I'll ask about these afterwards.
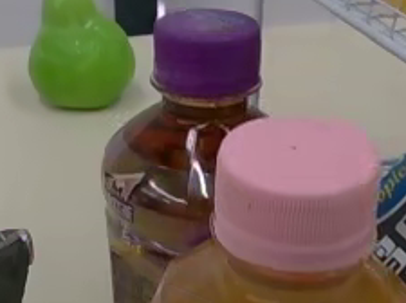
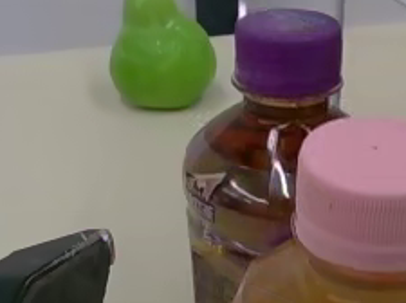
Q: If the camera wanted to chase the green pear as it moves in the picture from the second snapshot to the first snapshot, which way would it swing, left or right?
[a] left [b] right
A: [a] left
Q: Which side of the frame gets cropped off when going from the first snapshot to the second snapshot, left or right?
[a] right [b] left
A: [a] right
